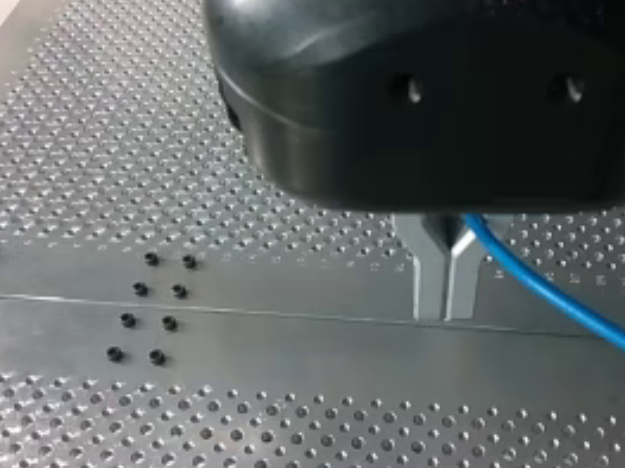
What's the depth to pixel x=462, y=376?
About 49.9cm.
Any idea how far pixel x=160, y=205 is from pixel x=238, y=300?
About 12.9cm.
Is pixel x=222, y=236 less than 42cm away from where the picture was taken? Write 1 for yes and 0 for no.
0
